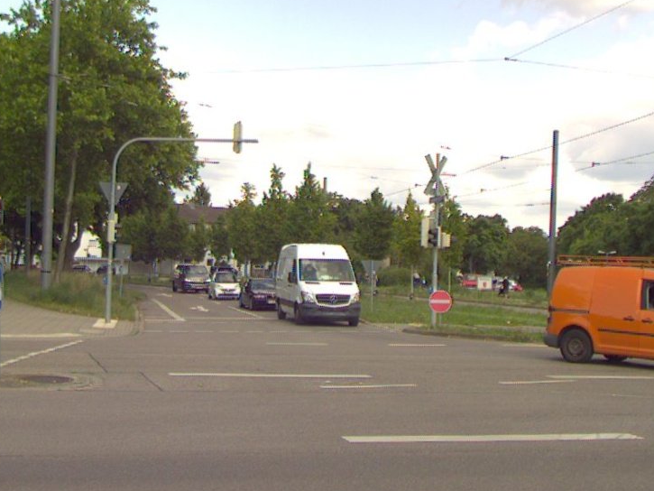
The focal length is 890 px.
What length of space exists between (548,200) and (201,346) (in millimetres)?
49856

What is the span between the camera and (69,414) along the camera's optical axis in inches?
319

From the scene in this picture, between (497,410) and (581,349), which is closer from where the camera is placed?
(497,410)

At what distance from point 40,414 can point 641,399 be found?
7012 millimetres

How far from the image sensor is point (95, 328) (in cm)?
2032

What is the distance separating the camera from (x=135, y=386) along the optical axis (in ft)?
33.1

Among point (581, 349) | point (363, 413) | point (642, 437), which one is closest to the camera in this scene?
point (642, 437)

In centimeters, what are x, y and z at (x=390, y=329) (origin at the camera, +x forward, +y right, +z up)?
(2336, 157, -210)

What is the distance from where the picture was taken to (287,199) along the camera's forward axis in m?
45.6

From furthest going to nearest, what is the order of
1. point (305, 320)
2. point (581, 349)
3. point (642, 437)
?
point (305, 320)
point (581, 349)
point (642, 437)

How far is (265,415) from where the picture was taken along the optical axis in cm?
854

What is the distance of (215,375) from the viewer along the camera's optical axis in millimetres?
11284

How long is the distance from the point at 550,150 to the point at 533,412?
182ft

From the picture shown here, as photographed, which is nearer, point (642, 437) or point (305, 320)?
point (642, 437)

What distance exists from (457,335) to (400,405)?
41.3 feet

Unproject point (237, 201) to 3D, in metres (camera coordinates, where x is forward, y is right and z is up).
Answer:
(58.48, -6.01, 2.74)

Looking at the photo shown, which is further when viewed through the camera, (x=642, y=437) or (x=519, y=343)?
(x=519, y=343)

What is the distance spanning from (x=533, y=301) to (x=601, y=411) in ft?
26.6

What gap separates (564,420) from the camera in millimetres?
9201

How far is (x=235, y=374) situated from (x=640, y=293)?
365 inches

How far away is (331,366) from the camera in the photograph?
1314cm

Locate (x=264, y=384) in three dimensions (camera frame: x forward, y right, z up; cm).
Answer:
(1066, -77, -162)

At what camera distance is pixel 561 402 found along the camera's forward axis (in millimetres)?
10365
